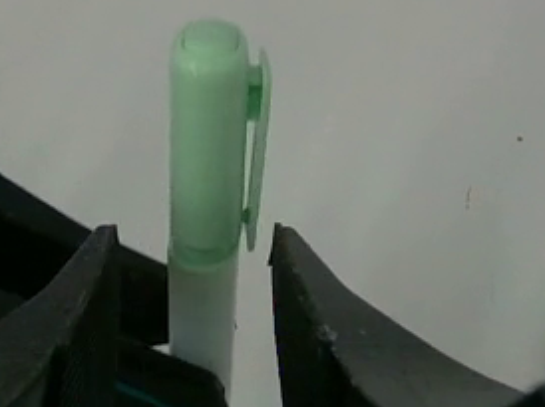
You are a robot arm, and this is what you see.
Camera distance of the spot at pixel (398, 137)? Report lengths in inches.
18.2 inches
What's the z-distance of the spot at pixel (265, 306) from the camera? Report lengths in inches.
17.1 inches
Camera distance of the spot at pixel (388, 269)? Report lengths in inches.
16.7 inches
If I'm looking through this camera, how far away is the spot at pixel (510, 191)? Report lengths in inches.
16.8 inches
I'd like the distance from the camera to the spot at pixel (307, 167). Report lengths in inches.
18.5 inches
